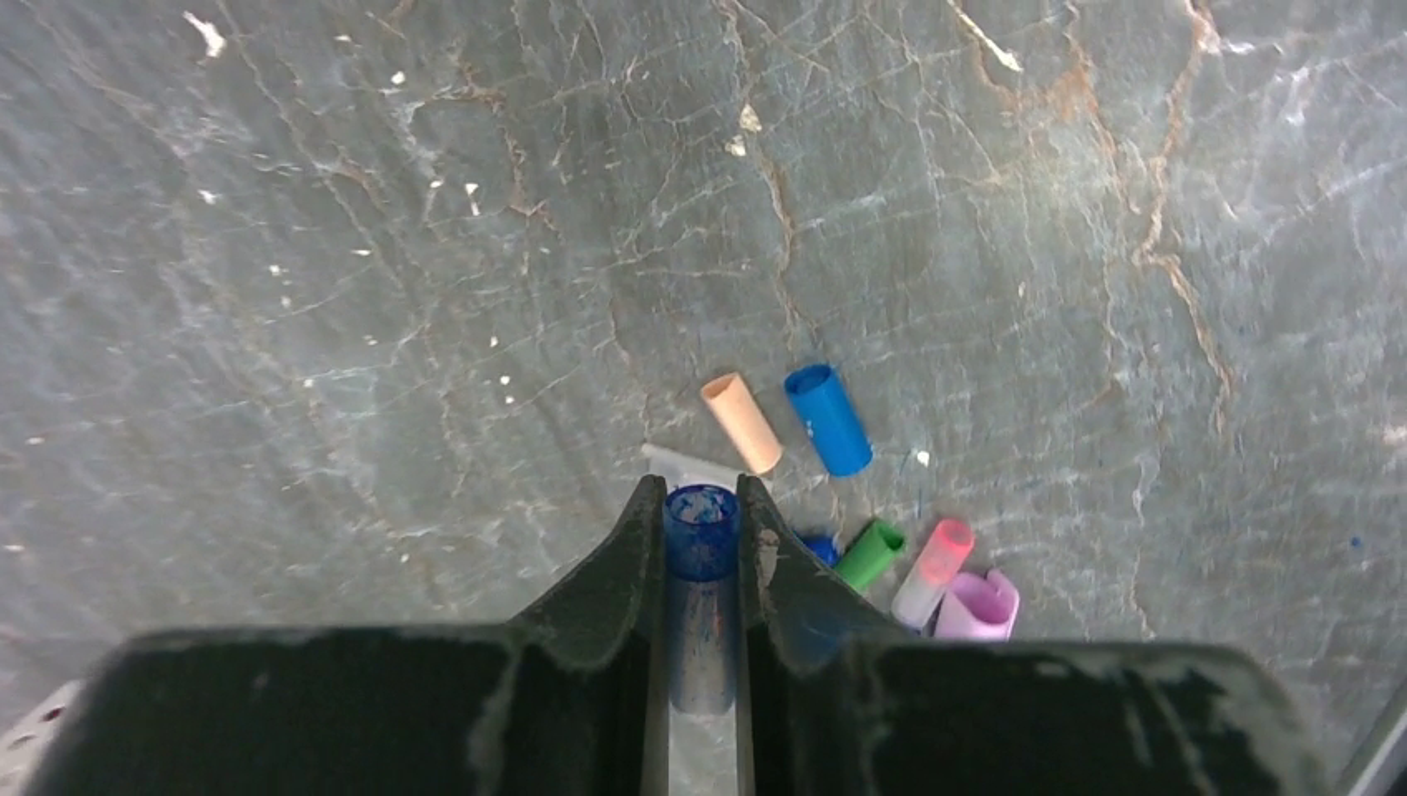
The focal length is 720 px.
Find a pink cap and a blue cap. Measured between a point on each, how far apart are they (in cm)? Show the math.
Pink cap: pixel (949, 543), depth ≈ 22.4 cm
Blue cap: pixel (813, 385), depth ≈ 19.9 cm
Offset across the image ≈ 6.7 cm
Depth offset = 22.4 - 19.9 = 2.5 cm
Distance = √(offset across the image² + depth offset²) = √(6.7² + 2.5²) = 7.2 cm
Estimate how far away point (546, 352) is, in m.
0.220
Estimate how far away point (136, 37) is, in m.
0.188
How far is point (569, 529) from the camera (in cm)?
25.8
